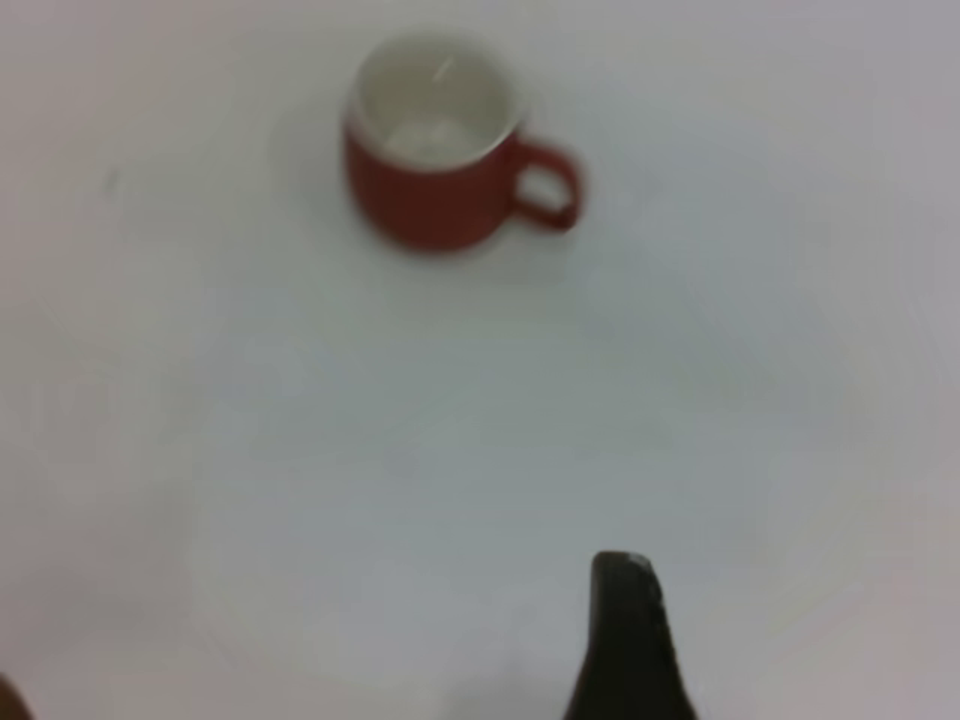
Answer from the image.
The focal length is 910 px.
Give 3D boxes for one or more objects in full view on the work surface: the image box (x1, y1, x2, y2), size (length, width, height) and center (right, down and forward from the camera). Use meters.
1. red mug: [344, 33, 584, 252]; [0.113, 0.087, 0.086]; [-0.013, -0.096, 0.462] m

